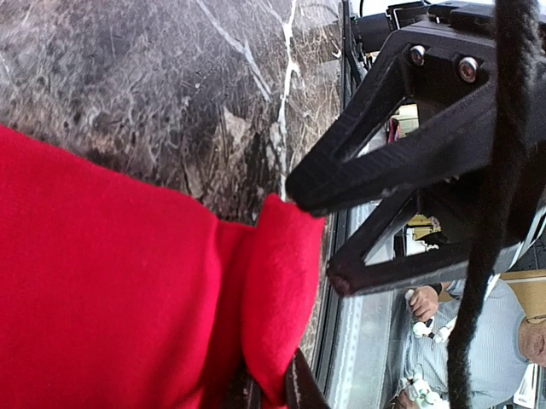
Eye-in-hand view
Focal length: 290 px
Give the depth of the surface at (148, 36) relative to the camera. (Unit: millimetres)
71

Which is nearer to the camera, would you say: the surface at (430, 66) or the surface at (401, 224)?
surface at (430, 66)

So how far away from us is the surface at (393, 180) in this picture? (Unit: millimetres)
68

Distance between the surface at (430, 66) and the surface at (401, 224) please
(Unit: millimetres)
65

